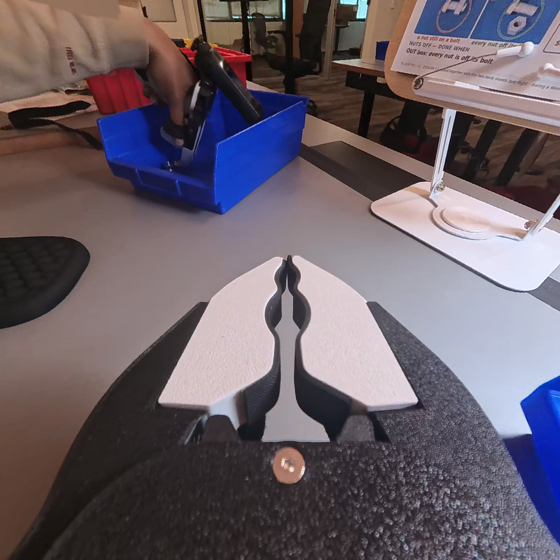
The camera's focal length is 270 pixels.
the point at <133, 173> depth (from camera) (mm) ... 401
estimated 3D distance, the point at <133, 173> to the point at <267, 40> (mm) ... 6070
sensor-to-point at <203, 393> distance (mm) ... 67
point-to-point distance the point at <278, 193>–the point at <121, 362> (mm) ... 327
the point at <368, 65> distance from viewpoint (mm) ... 1828
